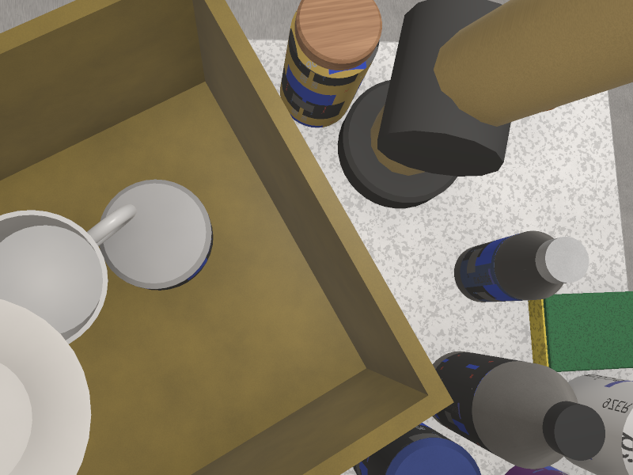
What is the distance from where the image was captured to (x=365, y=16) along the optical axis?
1.283 ft

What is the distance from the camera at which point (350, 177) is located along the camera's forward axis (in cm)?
50.0

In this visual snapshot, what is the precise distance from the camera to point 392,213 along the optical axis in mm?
517

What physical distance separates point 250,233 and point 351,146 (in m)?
0.110

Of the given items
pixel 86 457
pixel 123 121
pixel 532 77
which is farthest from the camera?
pixel 123 121

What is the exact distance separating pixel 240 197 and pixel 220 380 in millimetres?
151

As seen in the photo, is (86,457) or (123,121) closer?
(86,457)

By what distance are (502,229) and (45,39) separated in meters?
0.386

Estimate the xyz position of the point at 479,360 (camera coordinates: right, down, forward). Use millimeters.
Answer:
(120, 90, 435)

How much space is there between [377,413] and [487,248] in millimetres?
174

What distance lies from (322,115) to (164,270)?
6.89 inches

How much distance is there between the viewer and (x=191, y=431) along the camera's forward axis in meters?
0.471

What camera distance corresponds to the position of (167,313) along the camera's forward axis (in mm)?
480

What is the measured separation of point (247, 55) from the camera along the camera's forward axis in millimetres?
342

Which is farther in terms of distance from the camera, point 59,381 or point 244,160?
point 244,160

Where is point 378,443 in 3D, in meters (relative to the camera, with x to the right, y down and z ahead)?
(0.034, 0.112, 0.323)

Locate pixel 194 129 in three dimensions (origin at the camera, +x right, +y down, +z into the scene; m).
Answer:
(-0.103, -0.091, 0.502)

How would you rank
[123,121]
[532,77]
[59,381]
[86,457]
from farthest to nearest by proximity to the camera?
[123,121], [86,457], [59,381], [532,77]

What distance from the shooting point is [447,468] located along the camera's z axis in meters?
0.374

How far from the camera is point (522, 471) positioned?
1.576 ft

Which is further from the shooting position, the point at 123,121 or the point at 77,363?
the point at 123,121

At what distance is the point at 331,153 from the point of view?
0.517 metres

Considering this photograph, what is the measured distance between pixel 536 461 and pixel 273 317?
0.224 meters
